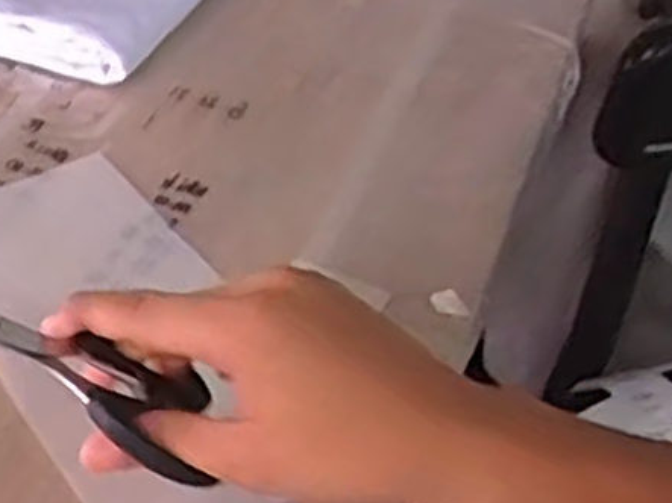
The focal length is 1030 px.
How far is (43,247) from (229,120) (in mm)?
152

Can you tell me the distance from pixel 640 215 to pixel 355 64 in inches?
13.65

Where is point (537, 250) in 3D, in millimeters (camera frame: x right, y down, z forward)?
(153, 2, 925)

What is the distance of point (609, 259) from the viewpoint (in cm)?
94.4

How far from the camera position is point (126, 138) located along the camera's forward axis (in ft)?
1.955

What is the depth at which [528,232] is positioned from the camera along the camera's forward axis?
91.5cm

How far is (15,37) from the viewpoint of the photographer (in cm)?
63.2

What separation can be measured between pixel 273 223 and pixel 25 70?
208 millimetres

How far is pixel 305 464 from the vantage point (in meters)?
0.339

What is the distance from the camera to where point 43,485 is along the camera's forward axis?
0.403m

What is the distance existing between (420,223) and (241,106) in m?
0.145

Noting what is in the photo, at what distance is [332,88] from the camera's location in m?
0.651

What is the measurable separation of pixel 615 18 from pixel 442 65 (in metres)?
0.281

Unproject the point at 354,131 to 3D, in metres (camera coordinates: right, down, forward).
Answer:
(0.005, -0.067, 0.614)

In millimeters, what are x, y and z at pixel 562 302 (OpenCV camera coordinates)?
(180, 46, 961)

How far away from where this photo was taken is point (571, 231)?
91.3 cm

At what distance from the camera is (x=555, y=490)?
354 mm
